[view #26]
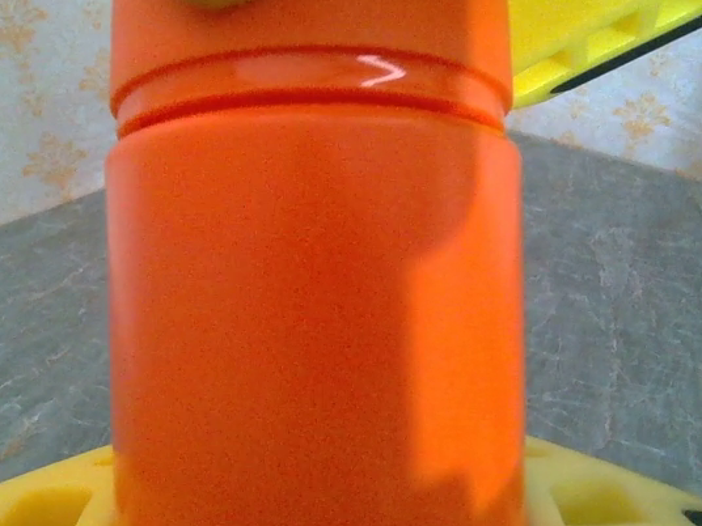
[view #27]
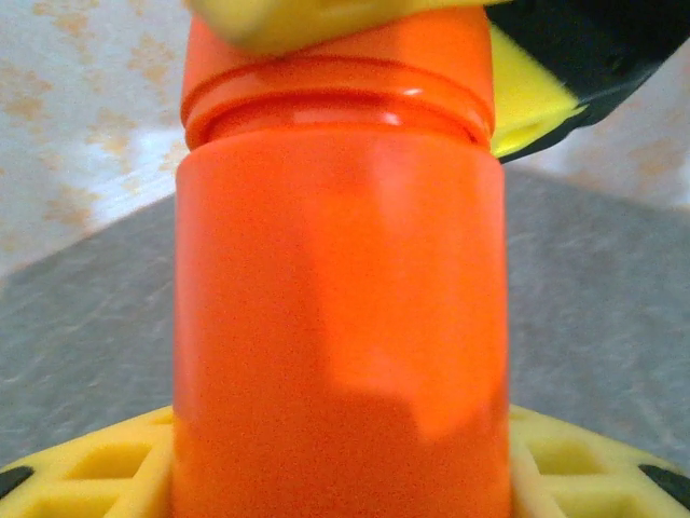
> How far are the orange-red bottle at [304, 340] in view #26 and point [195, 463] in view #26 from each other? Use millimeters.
17 millimeters
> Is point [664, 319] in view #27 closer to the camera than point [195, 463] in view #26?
no
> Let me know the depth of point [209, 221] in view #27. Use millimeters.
55 millimeters
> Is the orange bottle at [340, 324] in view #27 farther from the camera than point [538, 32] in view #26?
no
